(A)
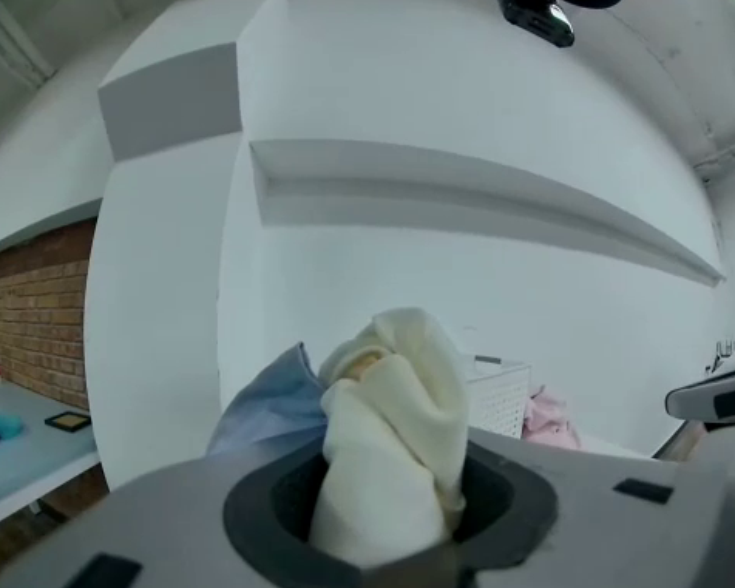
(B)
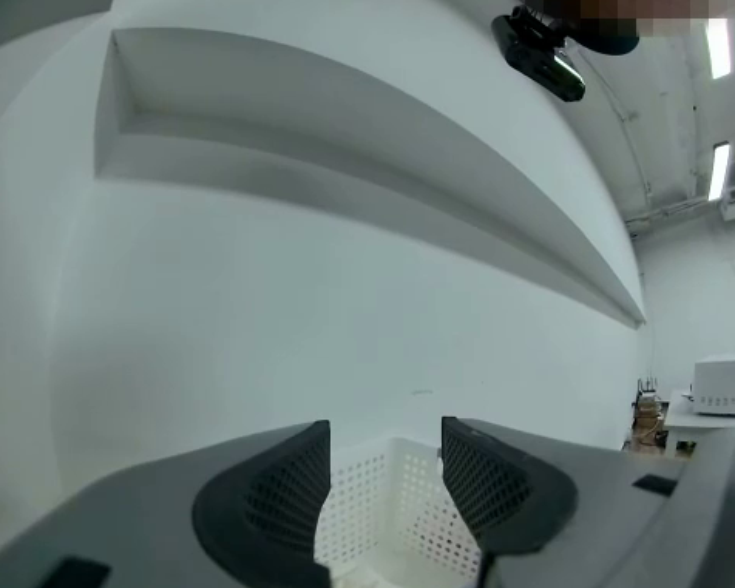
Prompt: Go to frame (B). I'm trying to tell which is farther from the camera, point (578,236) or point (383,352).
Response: point (578,236)

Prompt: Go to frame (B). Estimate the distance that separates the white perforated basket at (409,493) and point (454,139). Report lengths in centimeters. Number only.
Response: 59.3

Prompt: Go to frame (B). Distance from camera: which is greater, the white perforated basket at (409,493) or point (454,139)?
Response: point (454,139)

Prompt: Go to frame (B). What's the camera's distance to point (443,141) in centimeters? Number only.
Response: 36.4

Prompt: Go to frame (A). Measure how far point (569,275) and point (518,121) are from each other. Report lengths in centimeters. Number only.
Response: 57.6

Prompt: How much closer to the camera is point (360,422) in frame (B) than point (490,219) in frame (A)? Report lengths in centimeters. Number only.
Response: 36.7

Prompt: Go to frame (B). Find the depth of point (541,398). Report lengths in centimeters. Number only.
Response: 55.8

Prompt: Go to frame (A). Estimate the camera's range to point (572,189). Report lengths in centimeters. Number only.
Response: 57.3

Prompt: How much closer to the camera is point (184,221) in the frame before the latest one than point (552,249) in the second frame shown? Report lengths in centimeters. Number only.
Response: 30.0

